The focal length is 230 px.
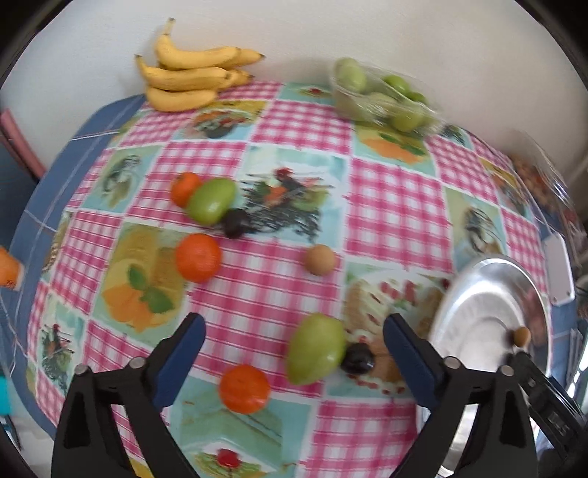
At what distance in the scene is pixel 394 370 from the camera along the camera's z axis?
0.16 m

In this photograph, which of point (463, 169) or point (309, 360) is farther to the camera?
point (463, 169)

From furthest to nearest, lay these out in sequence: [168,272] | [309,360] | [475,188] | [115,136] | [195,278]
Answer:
[115,136] > [475,188] > [168,272] > [195,278] > [309,360]

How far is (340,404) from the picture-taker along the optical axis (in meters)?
0.15

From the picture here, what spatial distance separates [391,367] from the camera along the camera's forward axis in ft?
0.52

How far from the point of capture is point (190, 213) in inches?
7.25

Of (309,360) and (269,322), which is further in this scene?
(269,322)

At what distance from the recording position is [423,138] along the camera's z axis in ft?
0.91

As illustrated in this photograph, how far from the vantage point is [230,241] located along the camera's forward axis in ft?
0.67

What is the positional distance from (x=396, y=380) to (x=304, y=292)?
11.2 centimetres

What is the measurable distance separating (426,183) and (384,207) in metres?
0.08

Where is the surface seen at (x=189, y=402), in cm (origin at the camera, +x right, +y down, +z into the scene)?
(-8.6, 12.4, 14.3)

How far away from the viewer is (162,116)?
300mm

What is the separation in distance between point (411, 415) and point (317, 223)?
0.660 feet

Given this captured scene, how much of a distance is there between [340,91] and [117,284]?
1.151 feet

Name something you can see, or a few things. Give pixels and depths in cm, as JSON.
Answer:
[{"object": "orange", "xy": [243, 388], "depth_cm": 12.8}, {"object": "green fruit", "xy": [315, 349], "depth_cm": 13.5}, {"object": "counter", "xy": [386, 206], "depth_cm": 22.0}, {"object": "dark plum", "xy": [357, 359], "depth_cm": 14.2}]

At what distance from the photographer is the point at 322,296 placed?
0.18 metres

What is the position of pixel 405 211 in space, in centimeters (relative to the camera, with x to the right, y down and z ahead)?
(12.0, -4.4, 21.8)
